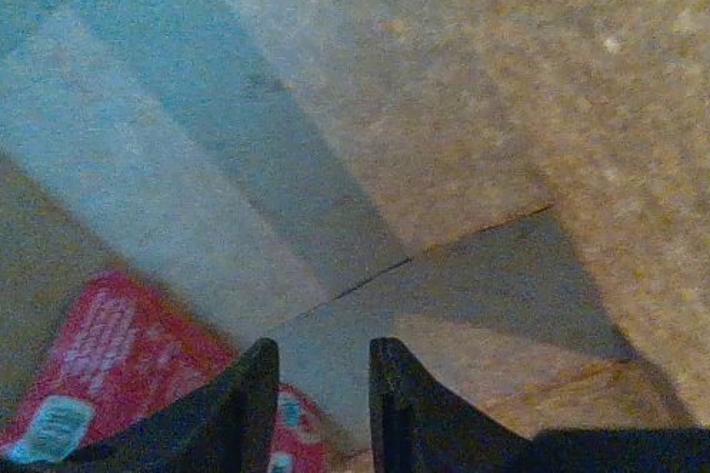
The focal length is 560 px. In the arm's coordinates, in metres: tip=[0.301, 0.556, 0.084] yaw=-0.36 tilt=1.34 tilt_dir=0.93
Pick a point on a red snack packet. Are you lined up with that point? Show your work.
Red snack packet: pixel (112, 367)
Spot straight below the gripper: (194, 360)
Error right in the picture ≈ -0.028 m
Error up in the picture ≈ -0.006 m
Picture right, in the arm's axes = (cos(yaw), sin(yaw)) = (cos(-0.36), sin(-0.36)) = (0.936, -0.352)
Picture up, in the arm's axes = (-sin(yaw), cos(yaw)) = (0.352, 0.936)
Move = error right * picture right + error up * picture up = -0.028 * (0.936, -0.352) + (-0.006) * (0.352, 0.936) = (-0.028, 0.004) m
Target = tip + move = (0.301, 0.556) + (-0.028, 0.004) = (0.273, 0.560) m
Length of the move = sqrt((-0.028)^2 + 0.004^2) = 0.028 m
Lined up (within 0.02 m)? 0.028 >= 0.02, so no
